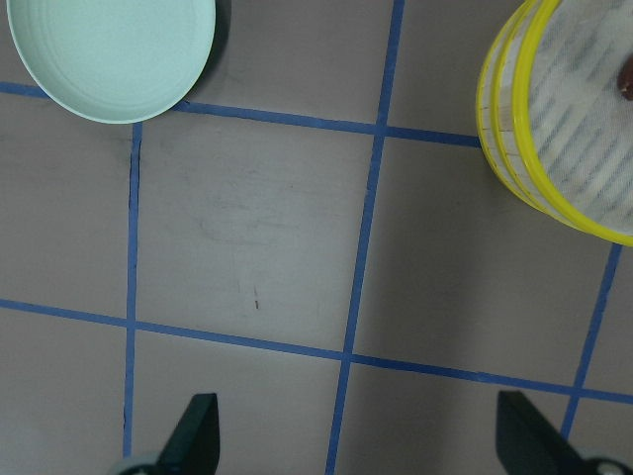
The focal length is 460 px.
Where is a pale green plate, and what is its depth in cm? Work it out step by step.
Position in the image: (117, 61)
Edge pixels: (23, 61), (205, 61)
Span in the image = 205 − 23 = 182 px
Actual span ≈ 17.6 cm
Distance = focal length × actual span ÷ span in the image = 460 × 17.6 ÷ 182 = 44.5 cm
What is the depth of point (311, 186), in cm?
45.7
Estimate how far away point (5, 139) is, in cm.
47.7
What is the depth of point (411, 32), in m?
0.417
